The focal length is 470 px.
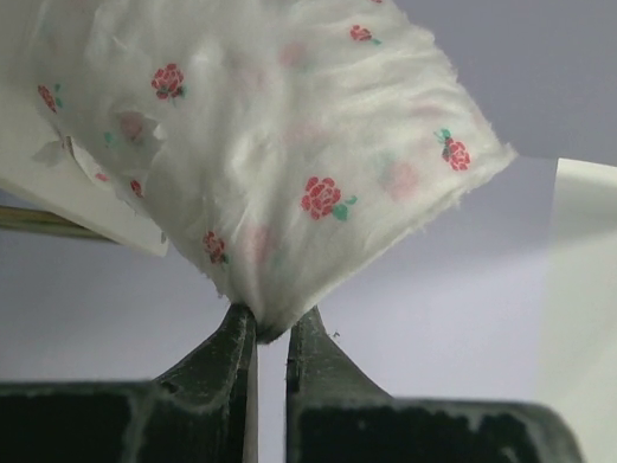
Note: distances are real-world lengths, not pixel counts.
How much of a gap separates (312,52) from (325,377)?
0.267 ft

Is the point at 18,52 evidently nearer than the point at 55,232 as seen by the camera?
Yes

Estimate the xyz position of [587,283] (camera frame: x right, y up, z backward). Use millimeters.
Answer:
(462, -86, -766)

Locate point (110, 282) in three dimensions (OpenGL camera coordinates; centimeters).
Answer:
(-31.0, -8.0, -71.7)

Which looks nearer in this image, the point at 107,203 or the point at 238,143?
the point at 238,143

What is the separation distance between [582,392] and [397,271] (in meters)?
0.36

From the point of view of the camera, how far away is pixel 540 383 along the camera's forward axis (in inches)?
29.11

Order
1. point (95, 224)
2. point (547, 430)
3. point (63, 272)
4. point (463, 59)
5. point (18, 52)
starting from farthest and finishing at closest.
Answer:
point (63, 272) → point (463, 59) → point (95, 224) → point (18, 52) → point (547, 430)

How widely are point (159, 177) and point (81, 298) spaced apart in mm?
674

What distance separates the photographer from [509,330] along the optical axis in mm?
738

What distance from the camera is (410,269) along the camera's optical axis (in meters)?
0.75

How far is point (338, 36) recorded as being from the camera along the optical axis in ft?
0.41

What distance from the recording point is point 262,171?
0.387 feet

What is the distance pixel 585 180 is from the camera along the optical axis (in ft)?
2.60

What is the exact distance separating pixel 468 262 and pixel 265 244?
69.0cm

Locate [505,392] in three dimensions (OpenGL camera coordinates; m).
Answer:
(0.310, -0.254, -0.723)

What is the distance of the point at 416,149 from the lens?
122 mm

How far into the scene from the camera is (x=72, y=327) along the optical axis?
0.70 meters

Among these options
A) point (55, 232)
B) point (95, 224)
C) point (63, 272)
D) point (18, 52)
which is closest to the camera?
point (18, 52)

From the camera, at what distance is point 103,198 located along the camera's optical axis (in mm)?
323

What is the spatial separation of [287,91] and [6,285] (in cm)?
76.8

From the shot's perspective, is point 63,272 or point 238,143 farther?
point 63,272

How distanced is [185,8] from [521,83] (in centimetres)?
57.8
